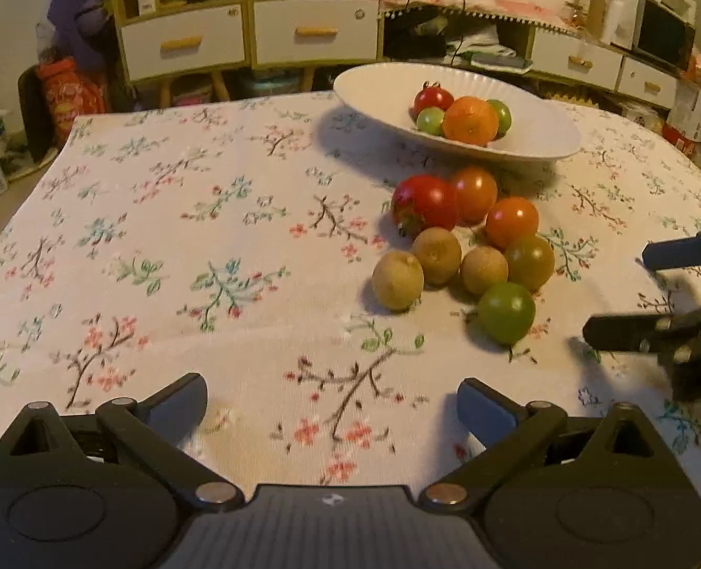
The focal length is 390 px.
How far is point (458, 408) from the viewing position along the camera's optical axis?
13.7cm

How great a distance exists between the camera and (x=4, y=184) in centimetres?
87.0

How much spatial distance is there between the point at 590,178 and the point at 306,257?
26.1 centimetres

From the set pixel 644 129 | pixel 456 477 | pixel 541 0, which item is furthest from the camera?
pixel 541 0

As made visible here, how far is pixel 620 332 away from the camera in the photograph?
14.1 cm

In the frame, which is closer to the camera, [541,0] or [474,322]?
[474,322]

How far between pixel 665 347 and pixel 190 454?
0.625 ft

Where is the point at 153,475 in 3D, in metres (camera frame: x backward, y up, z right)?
(-0.061, -0.036, -0.037)

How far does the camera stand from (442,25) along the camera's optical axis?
94.2cm

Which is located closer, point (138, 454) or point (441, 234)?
point (138, 454)

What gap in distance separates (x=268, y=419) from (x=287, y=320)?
48 mm

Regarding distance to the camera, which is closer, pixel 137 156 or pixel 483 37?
pixel 137 156

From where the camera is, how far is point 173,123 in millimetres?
328

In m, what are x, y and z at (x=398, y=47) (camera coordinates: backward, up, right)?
(-1.007, 0.707, 0.152)

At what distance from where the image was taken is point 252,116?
0.331m

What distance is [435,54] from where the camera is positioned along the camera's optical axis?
3.372ft

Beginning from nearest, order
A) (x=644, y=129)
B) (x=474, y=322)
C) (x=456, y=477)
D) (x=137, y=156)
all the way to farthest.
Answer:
(x=456, y=477) → (x=474, y=322) → (x=137, y=156) → (x=644, y=129)

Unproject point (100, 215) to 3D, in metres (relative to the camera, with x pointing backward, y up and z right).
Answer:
(-0.226, 0.048, -0.171)

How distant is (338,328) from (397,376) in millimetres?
34

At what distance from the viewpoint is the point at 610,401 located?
0.477ft

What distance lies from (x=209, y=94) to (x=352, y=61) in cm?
44.4

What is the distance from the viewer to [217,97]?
3.493 feet

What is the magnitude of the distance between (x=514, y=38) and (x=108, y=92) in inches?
54.27
